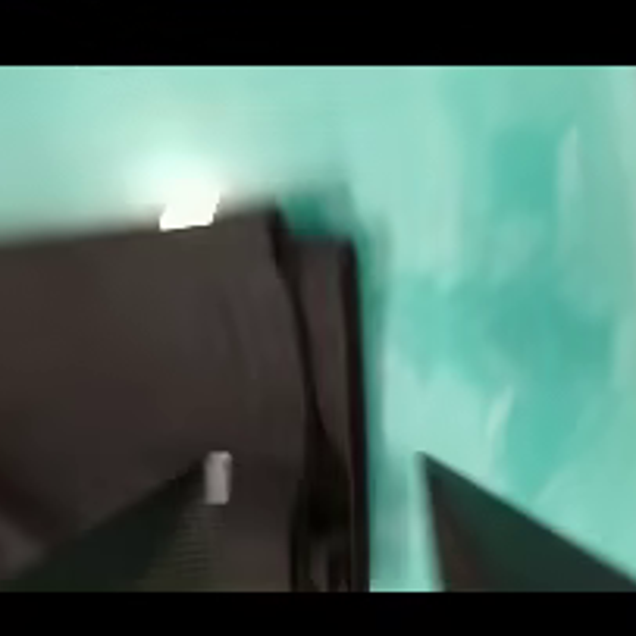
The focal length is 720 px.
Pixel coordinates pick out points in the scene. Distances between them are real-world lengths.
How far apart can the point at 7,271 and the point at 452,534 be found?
19.7 cm

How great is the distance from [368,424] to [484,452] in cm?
4.0

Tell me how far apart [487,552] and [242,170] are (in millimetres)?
158

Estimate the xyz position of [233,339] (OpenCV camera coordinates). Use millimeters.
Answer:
(-30, 8, 251)

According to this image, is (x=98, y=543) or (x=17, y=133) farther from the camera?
(x=17, y=133)

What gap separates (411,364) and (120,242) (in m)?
0.111

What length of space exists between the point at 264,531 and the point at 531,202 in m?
0.147

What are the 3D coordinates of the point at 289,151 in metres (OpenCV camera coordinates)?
(-0.009, -0.054, 0.238)

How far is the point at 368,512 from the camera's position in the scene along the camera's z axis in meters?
0.255

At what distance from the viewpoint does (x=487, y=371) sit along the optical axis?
238mm

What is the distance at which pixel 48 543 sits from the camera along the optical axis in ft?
0.949

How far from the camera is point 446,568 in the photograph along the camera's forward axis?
147 mm

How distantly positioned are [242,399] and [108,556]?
0.146 metres

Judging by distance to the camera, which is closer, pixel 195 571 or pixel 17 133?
pixel 195 571

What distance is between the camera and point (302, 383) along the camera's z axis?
0.813ft

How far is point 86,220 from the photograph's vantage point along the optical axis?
25.6 cm

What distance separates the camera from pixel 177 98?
0.242 meters

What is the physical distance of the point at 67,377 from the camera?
0.881 feet

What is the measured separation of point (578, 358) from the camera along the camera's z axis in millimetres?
232

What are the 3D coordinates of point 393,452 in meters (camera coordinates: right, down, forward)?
(0.026, 0.047, 0.250)

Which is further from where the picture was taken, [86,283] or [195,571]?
[86,283]
